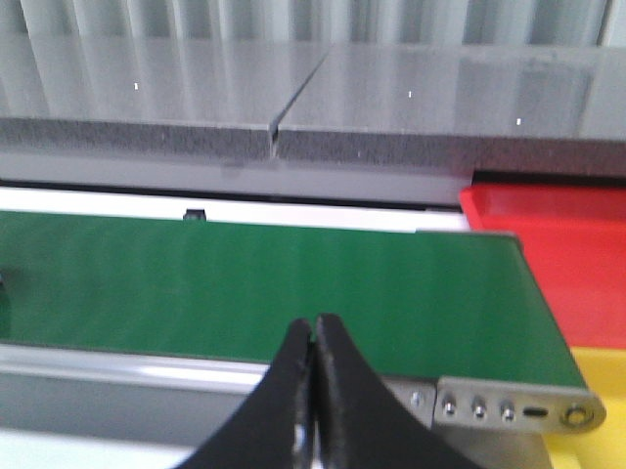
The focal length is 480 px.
[request] Relative to my fingertips, how far to the side is the yellow tray at <597, 367>? A rough figure will do. Say it as you would aloud.
[reply] Eighteen centimetres right
[request] Relative to my fingertips, how far to the side is the red tray at <553, 254>? A rough figure will do. Say it as you would aloud.
[reply] Twenty-three centimetres right
[request] What's the end-effector-frame vertical offset between the gripper's line and the yellow tray at <597, 367>? A rough figure will do. Say it as you would aloud.
[reply] Thirteen centimetres down
[request] How much reach is still needed along the approach axis to get level with the red tray at <553, 254>? A rough figure will do. Say it as you would aloud.
[reply] Thirty-four centimetres
